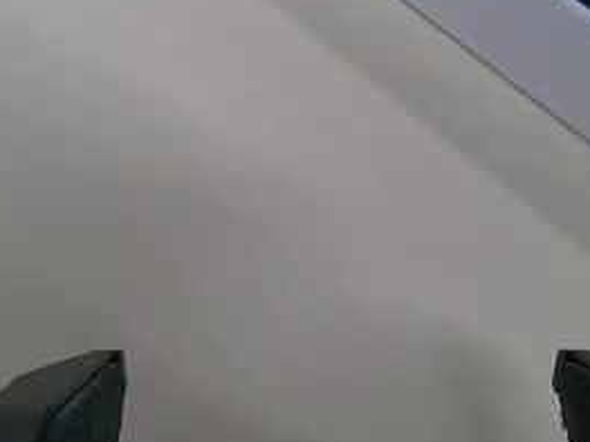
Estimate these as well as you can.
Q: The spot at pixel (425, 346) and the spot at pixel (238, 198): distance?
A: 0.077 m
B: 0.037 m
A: B
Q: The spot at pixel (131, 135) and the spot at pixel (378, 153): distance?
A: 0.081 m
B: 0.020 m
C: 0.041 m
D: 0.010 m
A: C
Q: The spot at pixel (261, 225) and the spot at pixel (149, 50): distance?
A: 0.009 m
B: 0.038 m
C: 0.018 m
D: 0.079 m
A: B
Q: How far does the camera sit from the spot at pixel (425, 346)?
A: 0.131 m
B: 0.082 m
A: A
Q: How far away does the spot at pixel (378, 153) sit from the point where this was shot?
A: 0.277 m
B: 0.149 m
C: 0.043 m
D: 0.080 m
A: B
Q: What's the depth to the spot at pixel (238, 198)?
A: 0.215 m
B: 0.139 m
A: B
